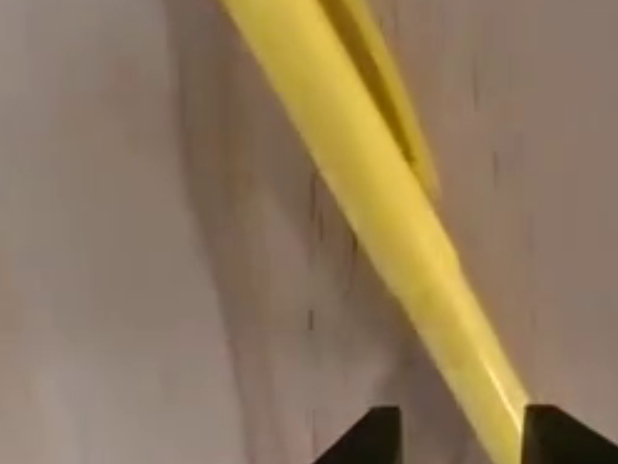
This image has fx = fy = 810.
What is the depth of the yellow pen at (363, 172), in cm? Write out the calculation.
Real span ≈ 1.5 cm
Edge pixels: (331, 191), (424, 139)
Span in the image = √((424 - 331)² + (191 - 139)²) = 107 px
Depth = focal length · real span / span in the image = 810 · 1.5 / 107 = 11.4 cm
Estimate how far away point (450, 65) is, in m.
0.114
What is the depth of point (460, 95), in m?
0.116
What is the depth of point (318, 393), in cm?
13.3
